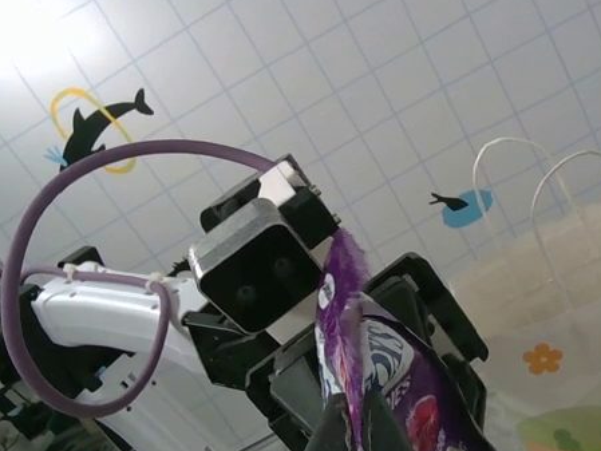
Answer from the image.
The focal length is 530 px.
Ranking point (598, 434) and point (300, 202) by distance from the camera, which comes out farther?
point (598, 434)

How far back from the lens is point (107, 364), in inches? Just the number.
20.0

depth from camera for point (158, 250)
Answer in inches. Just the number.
32.0

